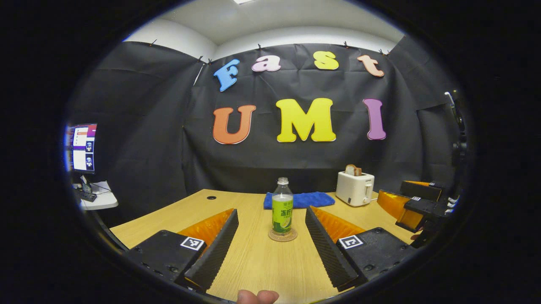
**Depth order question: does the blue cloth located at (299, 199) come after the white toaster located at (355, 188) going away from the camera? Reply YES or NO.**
YES

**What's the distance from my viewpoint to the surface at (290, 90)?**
73.0 cm

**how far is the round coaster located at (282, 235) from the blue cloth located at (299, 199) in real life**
26.7 cm

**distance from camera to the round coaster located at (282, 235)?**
32.6 cm

